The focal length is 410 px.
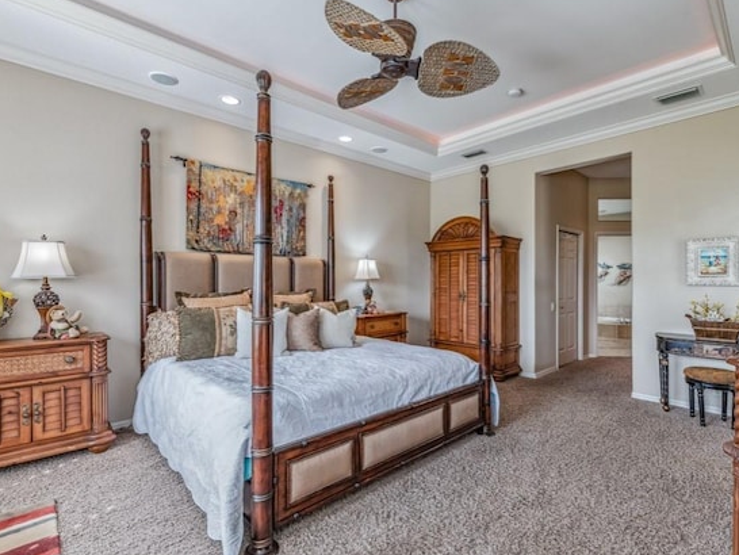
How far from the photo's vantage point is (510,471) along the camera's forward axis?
107 inches

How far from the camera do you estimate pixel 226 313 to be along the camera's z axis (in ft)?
11.2

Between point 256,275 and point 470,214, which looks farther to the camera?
point 470,214

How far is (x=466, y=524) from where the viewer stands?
215 centimetres

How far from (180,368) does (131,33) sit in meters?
2.41

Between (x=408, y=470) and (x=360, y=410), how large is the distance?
674 millimetres

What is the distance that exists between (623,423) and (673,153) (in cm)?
277

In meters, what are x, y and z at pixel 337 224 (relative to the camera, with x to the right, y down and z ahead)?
(-0.40, -0.68, 5.31)

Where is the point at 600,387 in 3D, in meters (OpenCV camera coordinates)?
(2.79, 1.34, 4.84)

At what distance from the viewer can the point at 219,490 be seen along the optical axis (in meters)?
1.94

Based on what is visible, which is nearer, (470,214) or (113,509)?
(113,509)

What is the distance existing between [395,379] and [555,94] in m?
3.38

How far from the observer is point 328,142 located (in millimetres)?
5130

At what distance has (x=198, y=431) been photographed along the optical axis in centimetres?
226

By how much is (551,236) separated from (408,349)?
11.2ft

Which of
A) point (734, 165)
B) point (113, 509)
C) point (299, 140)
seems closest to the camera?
point (113, 509)

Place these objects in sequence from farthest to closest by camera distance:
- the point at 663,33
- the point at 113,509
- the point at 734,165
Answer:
the point at 734,165
the point at 663,33
the point at 113,509

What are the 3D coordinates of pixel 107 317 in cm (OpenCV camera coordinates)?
(-222, 34, 362)

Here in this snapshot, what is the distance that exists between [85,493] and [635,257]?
5221 millimetres

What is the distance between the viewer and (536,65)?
3.60m

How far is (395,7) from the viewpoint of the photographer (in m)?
2.81

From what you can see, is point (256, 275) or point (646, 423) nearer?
point (256, 275)

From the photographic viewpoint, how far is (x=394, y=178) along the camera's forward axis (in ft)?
19.8
